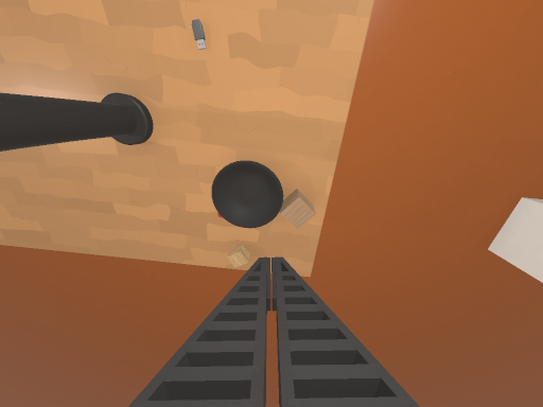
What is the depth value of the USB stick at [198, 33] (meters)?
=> Approximately 0.309 meters
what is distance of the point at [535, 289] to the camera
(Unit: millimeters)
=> Approximately 1424 millimeters
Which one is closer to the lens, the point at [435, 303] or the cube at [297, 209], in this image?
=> The cube at [297, 209]
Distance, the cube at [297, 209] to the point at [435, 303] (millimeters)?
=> Approximately 1865 millimeters
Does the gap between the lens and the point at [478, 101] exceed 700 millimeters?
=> Yes
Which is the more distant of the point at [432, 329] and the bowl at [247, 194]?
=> The point at [432, 329]
